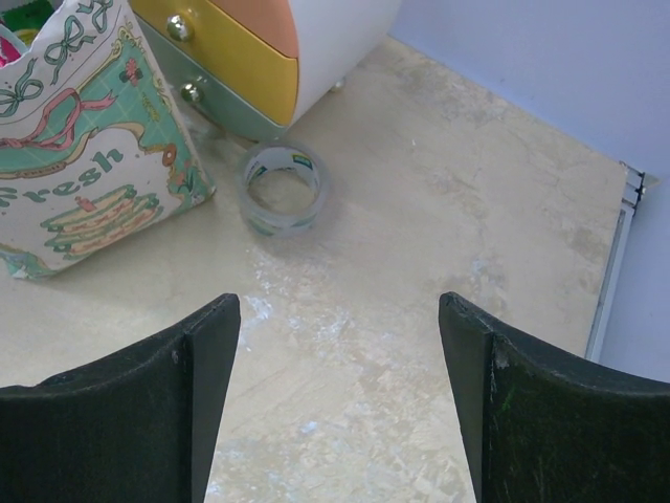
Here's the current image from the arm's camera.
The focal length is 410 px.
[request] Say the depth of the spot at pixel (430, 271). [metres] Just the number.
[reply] 0.466
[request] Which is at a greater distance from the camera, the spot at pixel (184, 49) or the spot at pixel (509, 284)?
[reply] spot at pixel (509, 284)
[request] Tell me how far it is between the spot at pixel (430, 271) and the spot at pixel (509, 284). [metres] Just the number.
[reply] 0.097
